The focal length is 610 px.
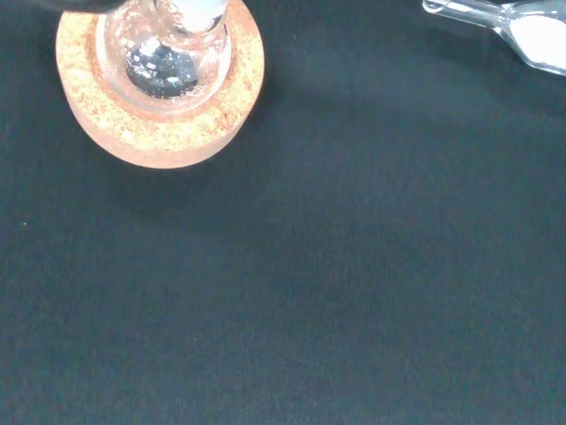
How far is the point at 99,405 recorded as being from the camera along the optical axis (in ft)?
0.781

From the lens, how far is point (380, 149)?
28.4 centimetres

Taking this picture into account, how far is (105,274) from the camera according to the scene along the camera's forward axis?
0.809ft

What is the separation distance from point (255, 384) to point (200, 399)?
23mm

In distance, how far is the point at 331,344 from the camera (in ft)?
0.864

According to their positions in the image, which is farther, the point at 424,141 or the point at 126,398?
the point at 424,141

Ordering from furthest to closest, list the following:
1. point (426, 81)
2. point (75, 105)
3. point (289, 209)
point (426, 81) → point (289, 209) → point (75, 105)

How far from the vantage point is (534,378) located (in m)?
0.283

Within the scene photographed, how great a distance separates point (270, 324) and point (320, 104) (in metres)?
0.101

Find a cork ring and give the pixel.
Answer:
(163, 134)

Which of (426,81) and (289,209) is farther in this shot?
(426,81)

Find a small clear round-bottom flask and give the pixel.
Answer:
[163,58]

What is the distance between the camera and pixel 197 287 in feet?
0.834

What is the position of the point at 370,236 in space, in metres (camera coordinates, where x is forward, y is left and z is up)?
(0.276, -0.039, -0.011)

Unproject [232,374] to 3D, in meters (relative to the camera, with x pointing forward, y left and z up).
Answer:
(0.252, 0.021, -0.066)

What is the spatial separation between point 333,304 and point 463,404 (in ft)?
0.236

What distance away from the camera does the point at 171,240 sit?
0.255m

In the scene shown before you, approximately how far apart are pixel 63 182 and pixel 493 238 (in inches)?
7.58

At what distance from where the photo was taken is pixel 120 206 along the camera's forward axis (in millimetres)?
252
